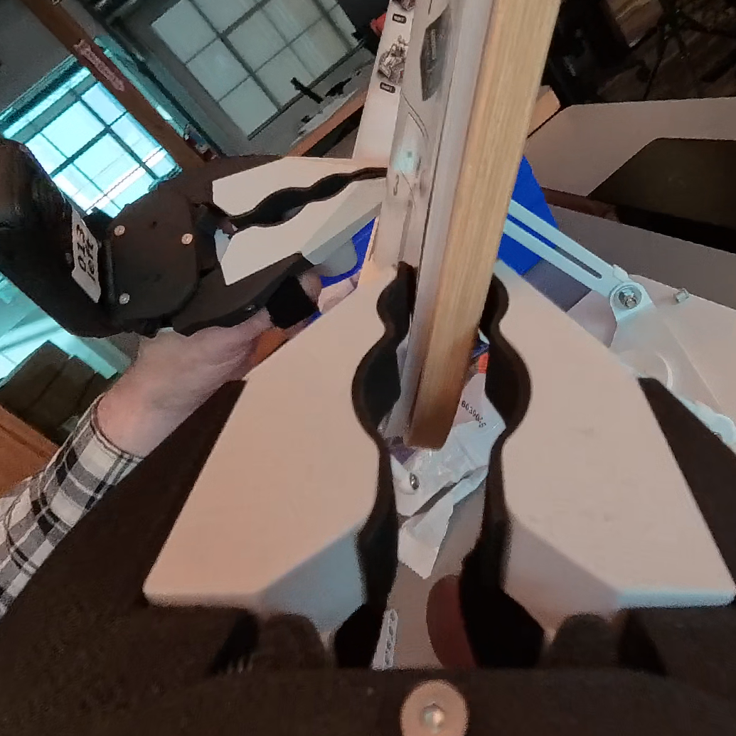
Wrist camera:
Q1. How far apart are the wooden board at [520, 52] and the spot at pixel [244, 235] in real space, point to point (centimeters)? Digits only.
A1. 21.7

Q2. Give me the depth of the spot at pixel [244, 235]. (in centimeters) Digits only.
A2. 29.0

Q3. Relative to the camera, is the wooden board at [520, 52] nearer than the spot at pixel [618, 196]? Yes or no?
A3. Yes

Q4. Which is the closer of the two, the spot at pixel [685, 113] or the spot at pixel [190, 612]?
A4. spot at pixel [190, 612]

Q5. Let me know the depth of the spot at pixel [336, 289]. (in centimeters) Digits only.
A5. 28.4

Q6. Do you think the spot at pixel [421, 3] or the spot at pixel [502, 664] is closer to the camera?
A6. spot at pixel [421, 3]

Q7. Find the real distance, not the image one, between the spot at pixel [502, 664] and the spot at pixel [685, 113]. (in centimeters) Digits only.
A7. 54.8

